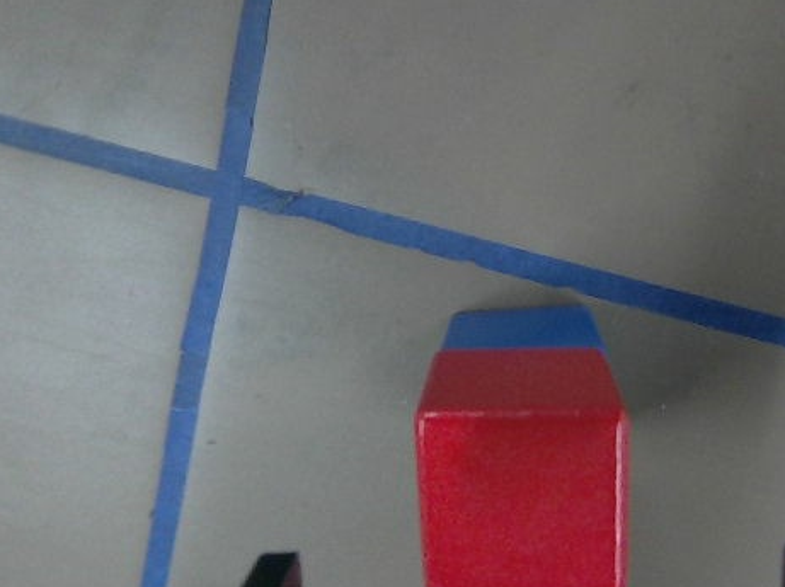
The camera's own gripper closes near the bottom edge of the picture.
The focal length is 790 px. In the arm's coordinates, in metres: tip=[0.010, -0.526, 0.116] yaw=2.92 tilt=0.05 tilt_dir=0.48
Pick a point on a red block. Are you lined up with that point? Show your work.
Red block: at (521, 426)
Spot straight below the gripper: (533, 509)
Offset right in the image ≈ -0.003 m
Offset up in the image ≈ 0.021 m
Image right, in the arm's axes = (cos(yaw), sin(yaw)) = (cos(2.92), sin(2.92)) = (-0.976, 0.220)
Image up, in the arm's axes = (-sin(yaw), cos(yaw)) = (-0.220, -0.976)
Move = offset right * image right + offset up * image up = -0.003 * (-0.976, 0.220) + 0.021 * (-0.220, -0.976) = (-0.002, -0.021) m
Target = tip + move = (0.010, -0.526) + (-0.002, -0.021) = (0.008, -0.547) m
Distance to move = sqrt((-0.002)^2 + (-0.021)^2) = 0.021 m
Lined up (within 0.02 m)? 0.021 >= 0.02, so no
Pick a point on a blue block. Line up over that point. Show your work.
Blue block: at (549, 327)
Spot straight below the gripper: (533, 509)
Offset right in the image ≈ 0.008 m
Offset up in the image ≈ 0.029 m
Image right, in the arm's axes = (cos(yaw), sin(yaw)) = (cos(2.92), sin(2.92)) = (-0.976, 0.220)
Image up, in the arm's axes = (-sin(yaw), cos(yaw)) = (-0.220, -0.976)
Move = offset right * image right + offset up * image up = 0.008 * (-0.976, 0.220) + 0.029 * (-0.220, -0.976) = (-0.014, -0.027) m
Target = tip + move = (0.010, -0.526) + (-0.014, -0.027) = (-0.004, -0.553) m
Distance to move = sqrt((-0.014)^2 + (-0.027)^2) = 0.030 m
Lined up to begin with (within 0.02 m)? 0.030 >= 0.02, so no
